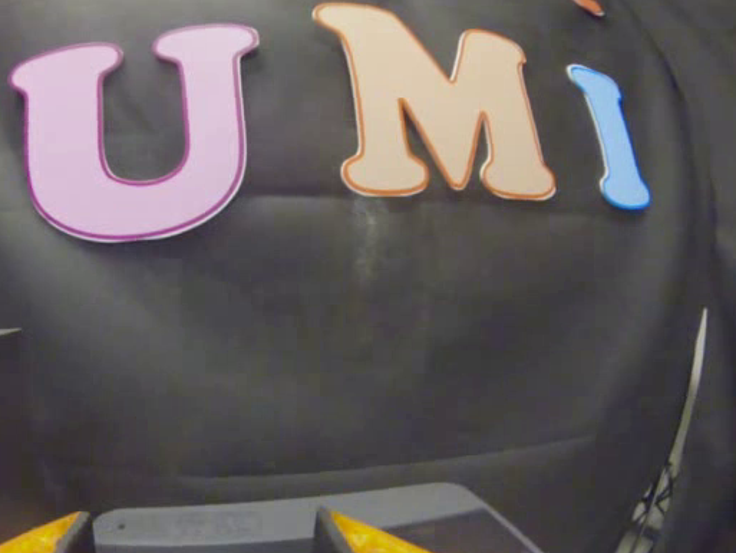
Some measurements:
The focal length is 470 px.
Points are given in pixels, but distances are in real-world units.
How far is pixel <300, 540> from pixel <544, 250>? Round it. Say it as you would aloud.
=> Nineteen inches
For this image, determine the depth of pixel <231, 227>. Round it. Say it as you would aloud.
=> Eighteen inches
I want to know how far pixel <544, 250> is from the camera. Round it. Say it as you would aloud.
=> Twenty-four inches
Estimate the true distance between pixel <59, 427> and pixel <231, 227>. Round it. Say it as you would aloud.
=> Twelve inches
What is the distance between the camera and pixel <59, 427>? Round it. Say it as you would aloud.
=> Sixteen inches
Say the depth of pixel <300, 540>. Round it. Say it as you would aloud.
=> Twelve inches
please estimate depth for pixel <234, 384>
Round it. Say it as you would aloud.
=> Eighteen inches
How much distance separates the camera from pixel <294, 400>? Round it. Say it as you would aloud.
=> Nineteen inches
